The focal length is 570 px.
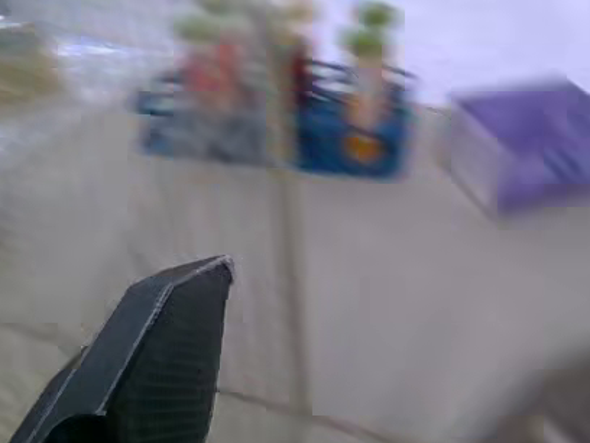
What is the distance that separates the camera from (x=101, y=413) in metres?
0.060

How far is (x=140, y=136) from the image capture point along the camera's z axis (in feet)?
1.880

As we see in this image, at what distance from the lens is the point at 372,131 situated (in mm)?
471

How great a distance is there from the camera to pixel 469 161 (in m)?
0.460

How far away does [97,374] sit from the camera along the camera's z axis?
0.065 m

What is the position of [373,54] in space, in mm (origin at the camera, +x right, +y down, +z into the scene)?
(65, -136, 464)

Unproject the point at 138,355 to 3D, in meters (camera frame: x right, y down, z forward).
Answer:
(-0.018, 0.016, 0.068)

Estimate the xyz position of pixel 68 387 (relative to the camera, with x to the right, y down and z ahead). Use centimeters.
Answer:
(-2.5, 1.8, 6.5)

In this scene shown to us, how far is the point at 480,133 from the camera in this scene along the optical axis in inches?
17.14

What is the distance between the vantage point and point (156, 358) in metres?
0.072

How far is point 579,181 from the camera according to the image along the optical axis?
445 mm

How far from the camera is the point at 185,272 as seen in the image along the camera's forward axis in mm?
90
